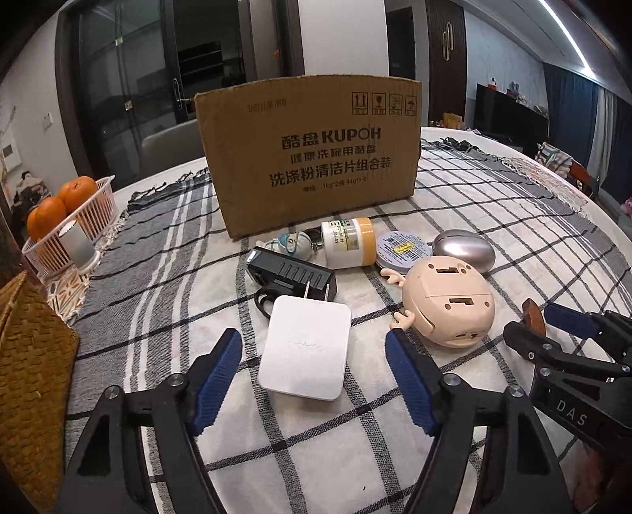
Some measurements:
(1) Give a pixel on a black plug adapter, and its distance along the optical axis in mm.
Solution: (x=290, y=273), 167 mm
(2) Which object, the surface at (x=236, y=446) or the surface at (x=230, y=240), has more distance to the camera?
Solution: The surface at (x=230, y=240)
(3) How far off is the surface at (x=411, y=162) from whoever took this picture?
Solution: 248 mm
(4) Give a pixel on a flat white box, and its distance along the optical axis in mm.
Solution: (x=306, y=352), 119 mm
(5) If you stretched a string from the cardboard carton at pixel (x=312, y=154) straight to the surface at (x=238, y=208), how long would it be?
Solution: 86 mm
